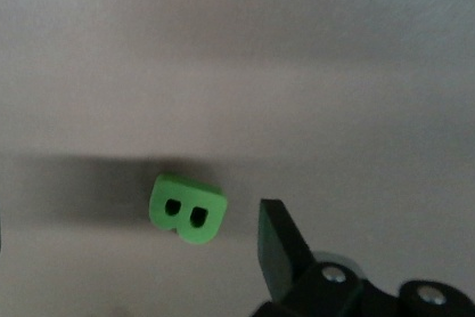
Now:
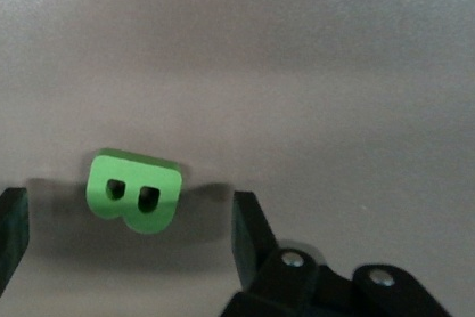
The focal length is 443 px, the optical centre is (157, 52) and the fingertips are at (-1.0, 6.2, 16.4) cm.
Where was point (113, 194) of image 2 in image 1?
[170, 211]
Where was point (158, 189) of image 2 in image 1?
[207, 210]
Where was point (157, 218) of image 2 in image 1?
[204, 232]
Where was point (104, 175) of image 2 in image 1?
[164, 195]
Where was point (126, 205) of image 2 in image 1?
[180, 220]
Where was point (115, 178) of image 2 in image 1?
[173, 198]
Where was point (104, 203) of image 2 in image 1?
[162, 217]
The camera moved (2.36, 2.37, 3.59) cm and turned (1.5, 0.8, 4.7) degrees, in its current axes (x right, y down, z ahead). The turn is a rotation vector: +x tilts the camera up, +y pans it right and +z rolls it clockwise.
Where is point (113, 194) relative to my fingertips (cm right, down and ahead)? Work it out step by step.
In image 1: (170, 211)
Lens distortion: small
With the camera's turn undone = (170, 211) rotated by (-1.5, -0.8, -4.7) degrees = (177, 223)
Disparity in x = 177 − 113 = 64 px
Pixels from centre = 177 − 157 = 20 px
Depth = (focal length × move right − pixels from centre × move ahead) / disparity = (443 × 2.36 − 20 × 3.59) / 64 = (1045.48 − 71.8) / 64 = 973.68 / 64 = 15.2 cm
Right of the camera = (x − centre x) × depth / focal length = (113 − 157) × 15.2 / 443 = -1.5 cm
Down from the camera = (y − centre y) × depth / focal length = (194 − 52) × 15.2 / 443 = 4.9 cm
Offset = (right, down, depth) − fingertips = (-1.5, 4.9, 15.2) − (-1.0, 6.2, 16.4) = (-0.5, -1.3, -1.2) cm
If I closed now, would that point be between the fingertips? maybe
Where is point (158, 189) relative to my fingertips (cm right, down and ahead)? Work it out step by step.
In image 1: (207, 210)
Lens distortion: small
With the camera's turn undone = (207, 210) rotated by (-1.5, -0.8, -4.7) degrees = (215, 218)
Disparity in x = 215 − 158 = 57 px
Pixels from centre = 215 − 157 = 58 px
Depth = (focal length × move right − pixels from centre × move ahead) / disparity = (443 × 2.36 − 58 × 3.59) / 57 = (1045.48 − 208.22) / 57 = 837.26 / 57 = 14.7 cm
Right of the camera = (x − centre x) × depth / focal length = (158 − 157) × 14.7 / 443 = 0.0 cm
Down from the camera = (y − centre y) × depth / focal length = (189 − 52) × 14.7 / 443 = 4.5 cm
Offset = (right, down, depth) − fingertips = (0.0, 4.5, 14.7) − (-1.0, 6.2, 16.4) = (1.0, -1.7, -1.7) cm
If I closed now, would that point be between the fingertips? maybe
